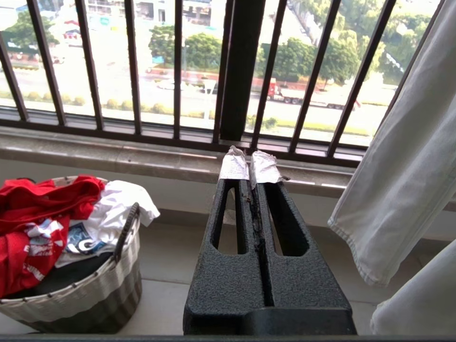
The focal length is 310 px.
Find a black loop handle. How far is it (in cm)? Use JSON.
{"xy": [135, 212], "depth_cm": 67.3}
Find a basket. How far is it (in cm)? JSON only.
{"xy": [90, 308], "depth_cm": 69.0}
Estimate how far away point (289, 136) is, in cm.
105.8
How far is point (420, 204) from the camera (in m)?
0.476
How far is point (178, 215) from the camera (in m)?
1.146
